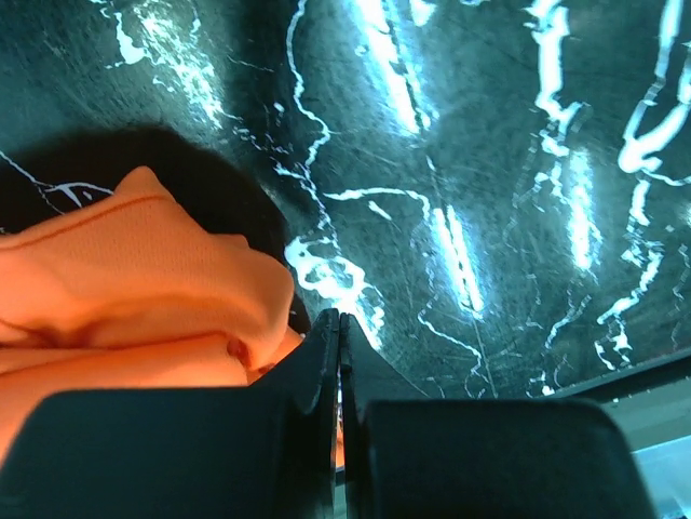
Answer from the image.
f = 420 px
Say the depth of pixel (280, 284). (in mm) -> 144 millimetres
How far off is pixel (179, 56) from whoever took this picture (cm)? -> 11.0 centimetres
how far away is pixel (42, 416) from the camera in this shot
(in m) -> 0.034 metres
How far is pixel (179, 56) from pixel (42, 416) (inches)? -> 4.1 inches
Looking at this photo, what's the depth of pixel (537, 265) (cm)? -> 18.9 centimetres
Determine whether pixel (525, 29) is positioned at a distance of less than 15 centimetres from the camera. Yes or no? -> Yes
